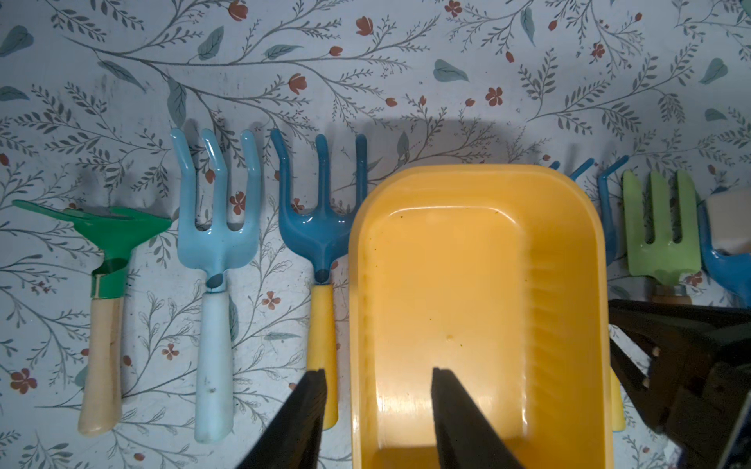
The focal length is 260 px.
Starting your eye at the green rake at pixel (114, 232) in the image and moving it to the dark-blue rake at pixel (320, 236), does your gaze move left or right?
right
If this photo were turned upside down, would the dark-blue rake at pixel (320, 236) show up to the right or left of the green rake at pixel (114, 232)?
left
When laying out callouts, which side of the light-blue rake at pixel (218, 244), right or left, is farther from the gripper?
left
